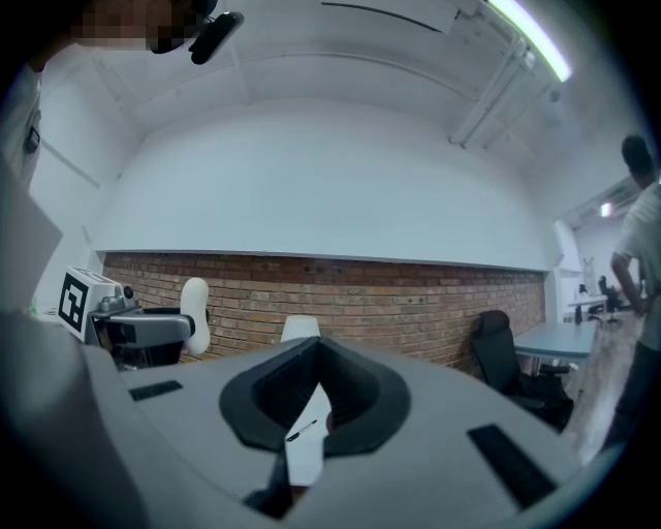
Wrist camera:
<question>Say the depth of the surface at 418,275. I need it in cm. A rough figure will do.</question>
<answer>91 centimetres</answer>
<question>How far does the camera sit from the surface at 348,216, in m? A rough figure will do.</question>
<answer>0.81 metres</answer>
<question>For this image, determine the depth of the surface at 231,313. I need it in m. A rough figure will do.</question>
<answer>0.78 metres</answer>
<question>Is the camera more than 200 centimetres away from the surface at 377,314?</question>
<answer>no</answer>
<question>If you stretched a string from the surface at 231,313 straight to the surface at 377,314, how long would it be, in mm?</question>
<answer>825 millimetres</answer>
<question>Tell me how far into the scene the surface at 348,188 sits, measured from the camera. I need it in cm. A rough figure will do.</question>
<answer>85 centimetres</answer>
